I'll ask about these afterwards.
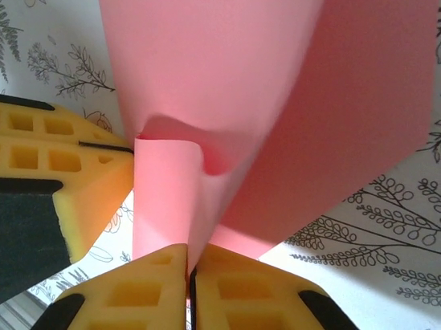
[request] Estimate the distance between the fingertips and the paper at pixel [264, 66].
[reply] About 59 mm.
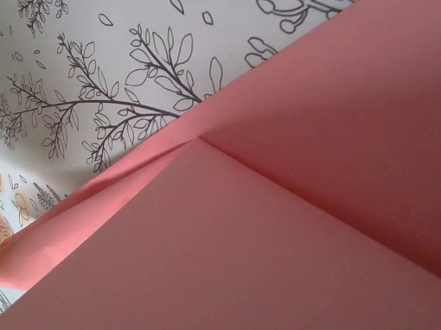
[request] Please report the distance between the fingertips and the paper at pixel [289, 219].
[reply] Approximately 42 mm.
